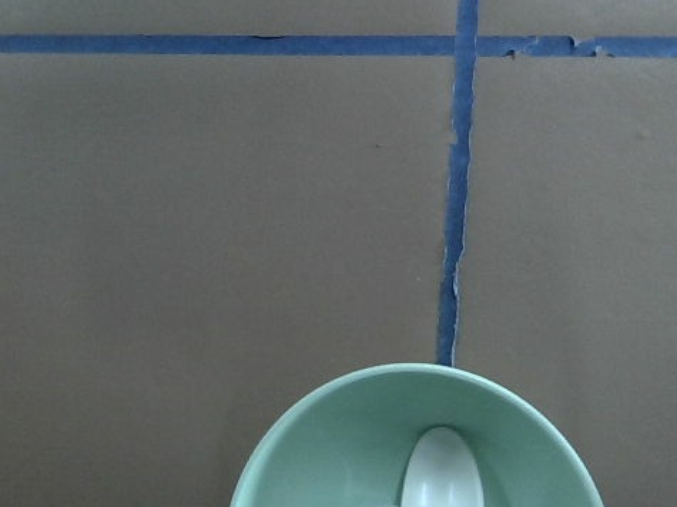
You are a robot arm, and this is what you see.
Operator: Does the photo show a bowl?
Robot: Yes.
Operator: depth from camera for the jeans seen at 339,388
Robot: I don't see the jeans anywhere in the frame.
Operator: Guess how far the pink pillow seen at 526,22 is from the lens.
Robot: There isn't a pink pillow in this view.
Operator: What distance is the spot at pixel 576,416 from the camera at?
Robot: About 27.6cm.
